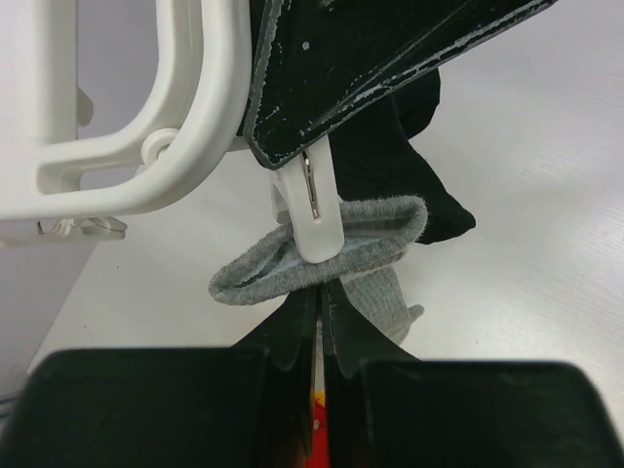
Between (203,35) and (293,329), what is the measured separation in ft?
0.231

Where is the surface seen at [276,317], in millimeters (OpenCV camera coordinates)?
(-11, 21, 99)

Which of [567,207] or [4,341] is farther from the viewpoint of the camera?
[4,341]

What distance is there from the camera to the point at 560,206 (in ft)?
1.255

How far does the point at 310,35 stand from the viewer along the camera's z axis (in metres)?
0.083

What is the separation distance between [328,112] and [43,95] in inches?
2.72

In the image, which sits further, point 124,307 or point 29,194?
point 124,307

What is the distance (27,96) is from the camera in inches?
3.59

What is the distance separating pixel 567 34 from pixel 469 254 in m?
0.264

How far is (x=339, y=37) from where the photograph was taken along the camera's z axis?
8.4cm

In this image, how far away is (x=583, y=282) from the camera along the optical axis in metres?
0.364

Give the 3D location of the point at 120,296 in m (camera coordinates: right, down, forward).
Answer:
(-0.289, 0.092, 0.556)

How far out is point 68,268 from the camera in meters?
0.575

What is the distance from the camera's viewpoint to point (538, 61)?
0.415 meters

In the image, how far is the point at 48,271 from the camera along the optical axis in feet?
1.803

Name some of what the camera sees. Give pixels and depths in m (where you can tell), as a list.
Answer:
- grey sock (370, 255): 0.128 m
- hanger (185, 117)

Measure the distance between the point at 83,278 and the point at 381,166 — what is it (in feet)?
1.870

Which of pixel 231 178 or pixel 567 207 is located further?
pixel 231 178
